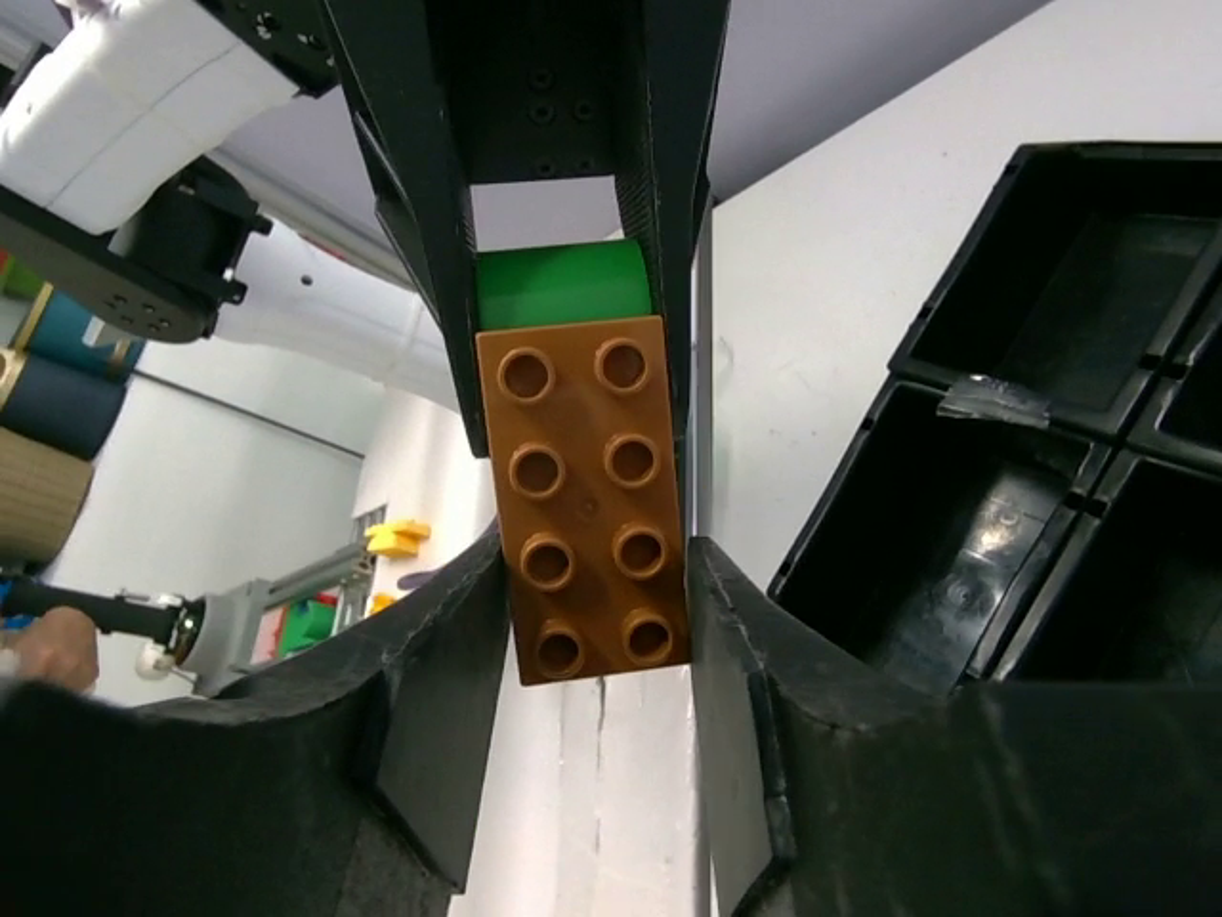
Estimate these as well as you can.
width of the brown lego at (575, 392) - 0.030 m
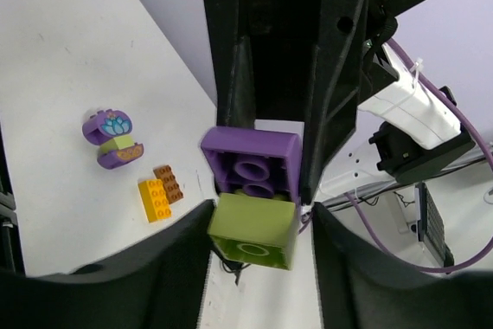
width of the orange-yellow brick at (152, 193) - 0.034 m
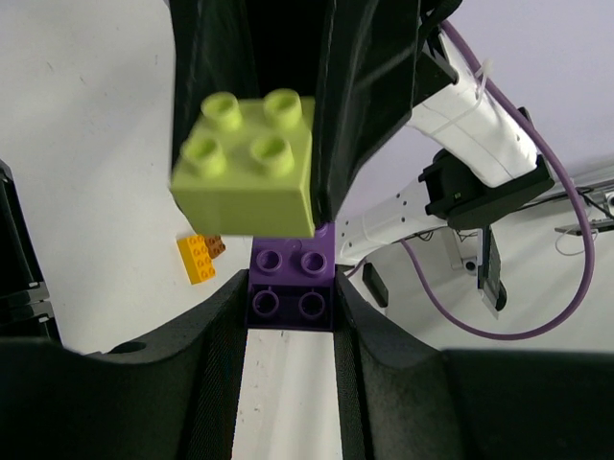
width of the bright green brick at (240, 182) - 0.030 m
